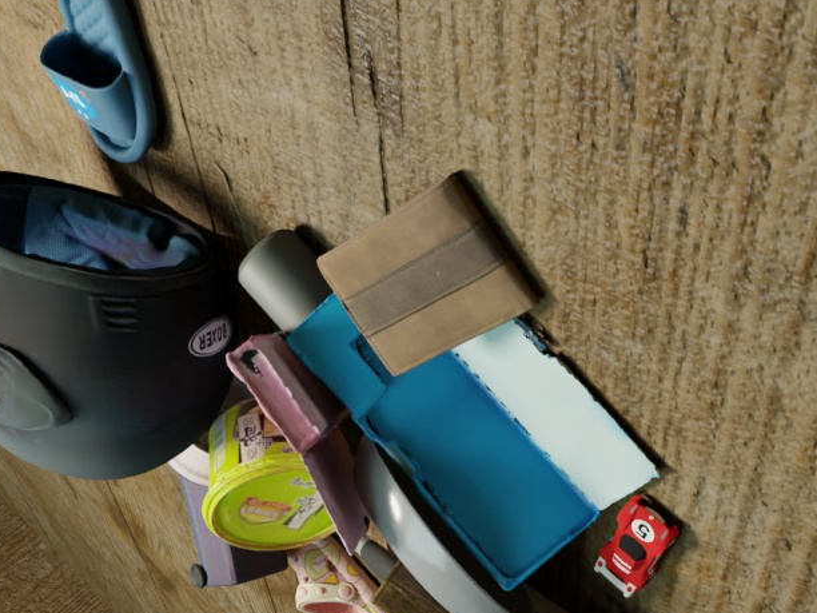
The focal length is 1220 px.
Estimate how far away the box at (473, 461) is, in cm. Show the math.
Edge pixels: (332, 294), (560, 551)
True size ~ 24.0 cm
Apparent size = sqrt((560 - 332)**2 + (551 - 294)**2) = 344 px
Distance = focal length * true size / apparent size = 1220 * 24.0 / 344 = 85.1 cm
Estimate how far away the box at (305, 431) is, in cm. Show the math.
Edge pixels: (242, 342), (368, 535)
True size ~ 18.4 cm
Apparent size = sqrt((368 - 242)**2 + (535 - 342)**2) = 230 px
Distance = focal length * true size / apparent size = 1220 * 18.4 / 230 = 97.6 cm
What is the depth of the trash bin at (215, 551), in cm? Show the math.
Edge pixels: (200, 484), (200, 588)
True size ~ 11.7 cm
Apparent size = 588 - 484 = 104 px
Distance = focal length * true size / apparent size = 1220 * 11.7 / 104 = 137.2 cm
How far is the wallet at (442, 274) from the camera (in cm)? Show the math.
Edge pixels: (356, 326), (501, 235)
True size ~ 11.0 cm
Apparent size = sqrt((501 - 356)**2 + (326 - 235)**2) = 171 px
Distance = focal length * true size / apparent size = 1220 * 11.0 / 171 = 78.5 cm
